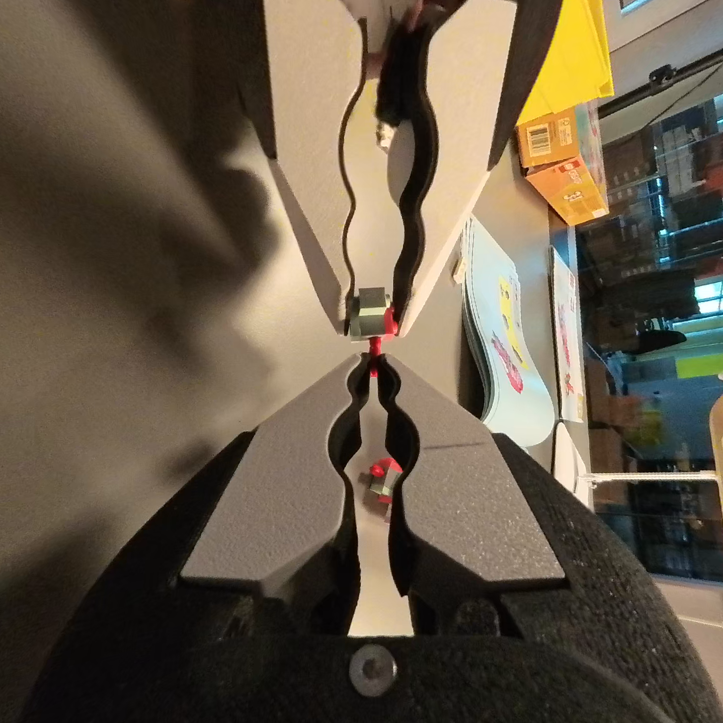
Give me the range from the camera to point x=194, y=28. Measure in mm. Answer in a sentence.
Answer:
In this image, the depth of point x=194, y=28 is roughly 161 mm.
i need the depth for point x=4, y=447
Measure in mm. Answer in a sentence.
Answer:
The camera is separated from point x=4, y=447 by 98 mm.
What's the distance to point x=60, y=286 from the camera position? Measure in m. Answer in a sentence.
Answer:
In this image, the depth of point x=60, y=286 is roughly 0.113 m.
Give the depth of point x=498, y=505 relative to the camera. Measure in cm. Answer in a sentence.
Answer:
Along the camera's viewing axis, point x=498, y=505 is 7.4 cm out.
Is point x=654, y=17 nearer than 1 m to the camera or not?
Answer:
Nope.
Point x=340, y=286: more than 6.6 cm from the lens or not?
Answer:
Yep.
